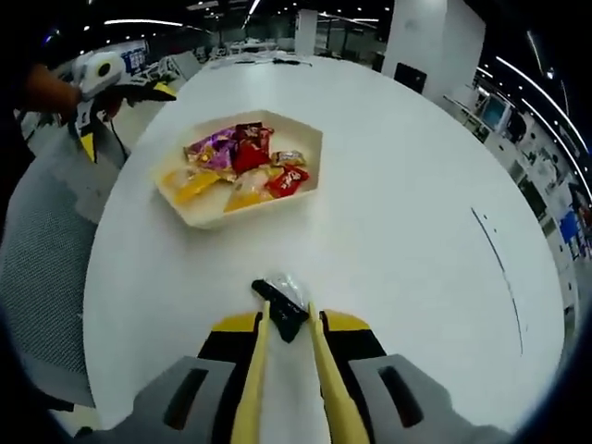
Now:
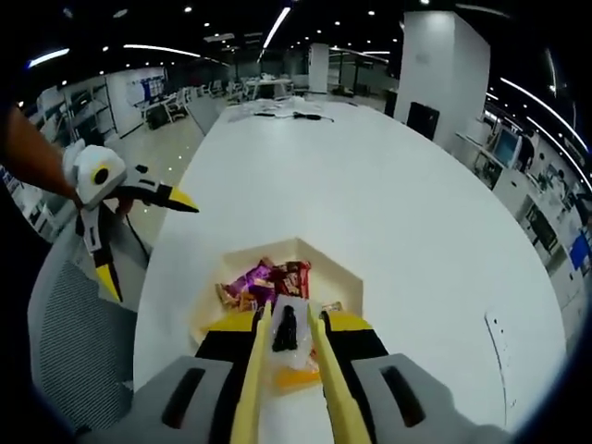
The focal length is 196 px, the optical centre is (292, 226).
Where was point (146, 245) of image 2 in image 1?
[125, 147]
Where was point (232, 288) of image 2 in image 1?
[198, 144]
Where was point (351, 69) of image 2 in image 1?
[339, 35]
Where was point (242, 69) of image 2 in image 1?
[226, 36]
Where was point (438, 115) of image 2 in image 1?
[425, 77]
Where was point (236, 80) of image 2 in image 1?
[220, 45]
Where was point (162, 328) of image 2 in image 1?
[126, 200]
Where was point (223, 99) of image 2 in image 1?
[206, 64]
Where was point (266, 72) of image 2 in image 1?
[251, 37]
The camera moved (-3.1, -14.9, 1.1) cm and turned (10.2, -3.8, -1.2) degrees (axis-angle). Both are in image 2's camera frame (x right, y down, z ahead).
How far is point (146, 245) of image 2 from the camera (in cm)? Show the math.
Same point in image 1: (125, 147)
Lens distortion: too large to triangulate
Depth by eye: about 29.9 cm
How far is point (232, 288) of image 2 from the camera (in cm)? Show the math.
Same point in image 1: (198, 144)
Lens distortion: too large to triangulate
Depth by eye: about 23.6 cm
